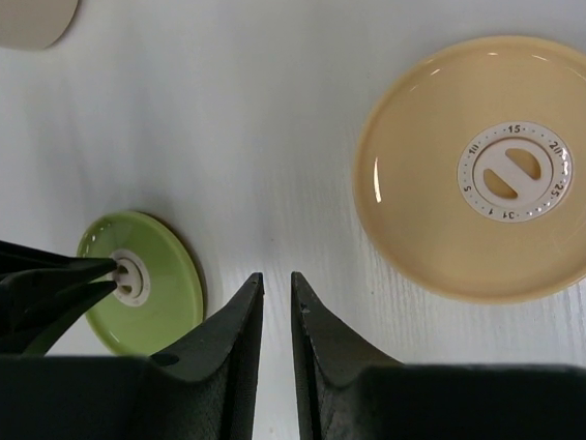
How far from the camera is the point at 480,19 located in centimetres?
17.7

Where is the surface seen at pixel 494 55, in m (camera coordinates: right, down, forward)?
(0.083, -0.068, 0.168)

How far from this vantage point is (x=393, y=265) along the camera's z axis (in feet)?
0.66

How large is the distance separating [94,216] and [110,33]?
13.0 centimetres

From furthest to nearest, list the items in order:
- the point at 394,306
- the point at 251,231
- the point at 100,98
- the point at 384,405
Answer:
1. the point at 100,98
2. the point at 251,231
3. the point at 394,306
4. the point at 384,405

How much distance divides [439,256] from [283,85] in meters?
0.12

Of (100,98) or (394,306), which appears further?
(100,98)

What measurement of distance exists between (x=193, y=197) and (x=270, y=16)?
0.381 feet

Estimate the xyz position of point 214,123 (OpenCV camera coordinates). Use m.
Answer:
(-0.047, -0.058, 0.243)

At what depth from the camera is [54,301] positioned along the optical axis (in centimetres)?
23.1

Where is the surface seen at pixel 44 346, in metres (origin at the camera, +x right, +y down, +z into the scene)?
(-0.136, 0.069, 0.216)

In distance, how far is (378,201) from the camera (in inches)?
7.87

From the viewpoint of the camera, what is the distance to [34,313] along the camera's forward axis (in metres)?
0.22

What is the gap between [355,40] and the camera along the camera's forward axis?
200 millimetres

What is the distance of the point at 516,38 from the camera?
0.536 feet

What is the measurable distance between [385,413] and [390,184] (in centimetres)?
17.1

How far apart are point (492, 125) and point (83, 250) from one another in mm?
278

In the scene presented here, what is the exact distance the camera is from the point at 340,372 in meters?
0.07

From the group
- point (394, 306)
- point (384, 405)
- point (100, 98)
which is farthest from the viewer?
point (100, 98)

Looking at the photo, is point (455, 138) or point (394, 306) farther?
point (394, 306)

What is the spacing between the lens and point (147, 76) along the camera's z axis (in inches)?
10.18

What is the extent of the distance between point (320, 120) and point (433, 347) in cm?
13.2

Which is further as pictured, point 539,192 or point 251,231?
point 251,231
